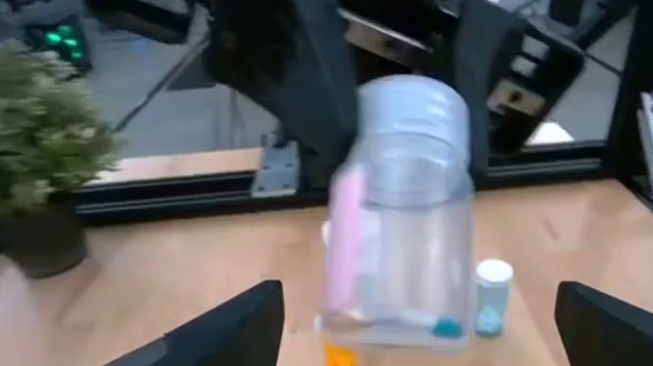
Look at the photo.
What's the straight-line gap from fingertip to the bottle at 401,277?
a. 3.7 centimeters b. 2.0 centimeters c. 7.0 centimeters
b
